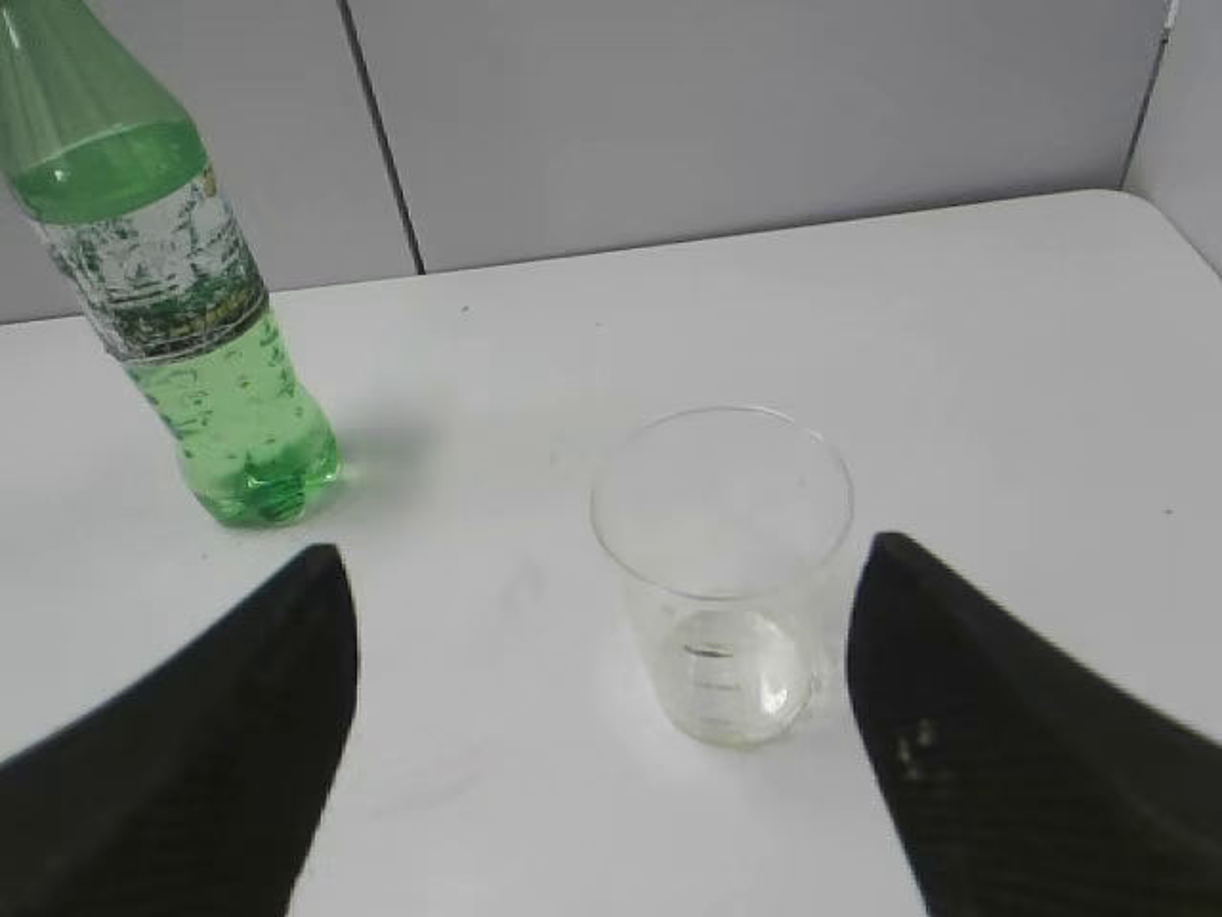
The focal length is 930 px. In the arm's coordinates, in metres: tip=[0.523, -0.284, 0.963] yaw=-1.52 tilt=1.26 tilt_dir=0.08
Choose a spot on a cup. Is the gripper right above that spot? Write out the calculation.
Cup: pixel (722, 505)
Spot straight below the gripper: below the image
Offset right in the image ~ 0.035 m
Offset up in the image ~ 0.164 m
Image right, in the arm's axes = (cos(yaw), sin(yaw)) = (cos(-1.52), sin(-1.52)) = (0.051, -0.999)
Image up, in the arm's axes = (-sin(yaw), cos(yaw)) = (0.999, 0.051)
Move = offset right * image right + offset up * image up = 0.035 * (0.051, -0.999) + 0.164 * (0.999, 0.051) = (0.166, -0.027) m
Goal = tip + move = (0.523, -0.284) + (0.166, -0.027) = (0.689, -0.311) m
Length of the move = sqrt(0.166**2 + (-0.027)**2) = 0.168 m
Lined up (within 0.02 m)? 0.168 >= 0.02, so no
